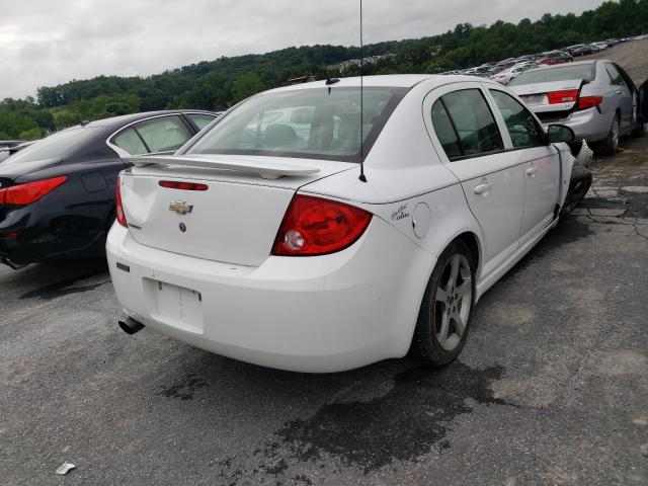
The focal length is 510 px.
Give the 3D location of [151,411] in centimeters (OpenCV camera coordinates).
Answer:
(-85, 83, 248)

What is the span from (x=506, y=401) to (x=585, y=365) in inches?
20.9

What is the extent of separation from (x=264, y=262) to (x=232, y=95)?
41845mm

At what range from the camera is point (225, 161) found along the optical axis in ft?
7.59

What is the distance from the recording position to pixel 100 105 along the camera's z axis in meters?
76.3

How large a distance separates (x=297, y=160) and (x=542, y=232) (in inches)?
93.5

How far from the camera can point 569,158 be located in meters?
4.22

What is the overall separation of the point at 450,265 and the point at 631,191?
424 cm

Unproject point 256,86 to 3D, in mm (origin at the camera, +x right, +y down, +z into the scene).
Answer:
(-2359, -5481, 17719)

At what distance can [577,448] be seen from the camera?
1.95 m

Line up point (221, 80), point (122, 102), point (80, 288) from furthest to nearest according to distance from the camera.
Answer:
point (122, 102) → point (221, 80) → point (80, 288)

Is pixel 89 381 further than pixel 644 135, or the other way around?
pixel 644 135

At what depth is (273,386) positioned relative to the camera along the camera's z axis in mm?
2584

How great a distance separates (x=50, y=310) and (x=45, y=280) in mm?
981

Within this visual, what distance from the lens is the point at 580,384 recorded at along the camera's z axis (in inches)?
92.3

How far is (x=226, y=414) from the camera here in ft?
7.86

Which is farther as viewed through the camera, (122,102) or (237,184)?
(122,102)

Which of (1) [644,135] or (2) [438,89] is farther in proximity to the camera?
(1) [644,135]

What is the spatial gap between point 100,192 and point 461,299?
3.28 meters

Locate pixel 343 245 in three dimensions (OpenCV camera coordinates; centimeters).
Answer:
(8, 1, 197)

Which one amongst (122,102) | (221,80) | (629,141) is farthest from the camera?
(122,102)

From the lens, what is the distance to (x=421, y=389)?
2.43m

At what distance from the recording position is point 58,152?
14.9ft
